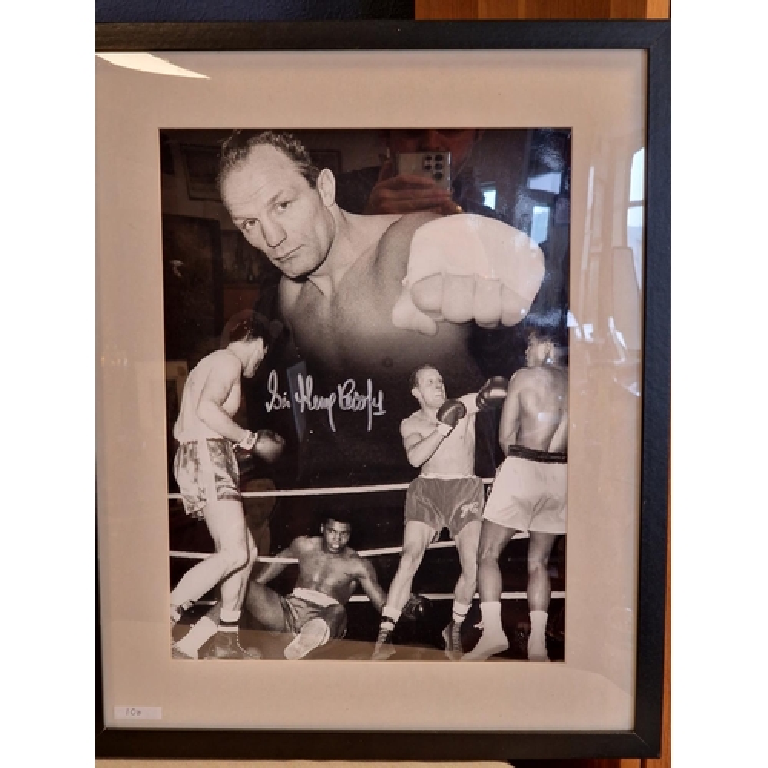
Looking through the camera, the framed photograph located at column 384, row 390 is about 786 millimeters away.
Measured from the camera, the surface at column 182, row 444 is 789 millimeters away.
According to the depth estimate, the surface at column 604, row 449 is 789 millimeters from the camera.
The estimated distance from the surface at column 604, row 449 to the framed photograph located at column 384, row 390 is 164 millimeters.
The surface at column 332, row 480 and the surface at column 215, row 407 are 99 millimeters apart.
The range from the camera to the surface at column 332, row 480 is 787 millimeters.
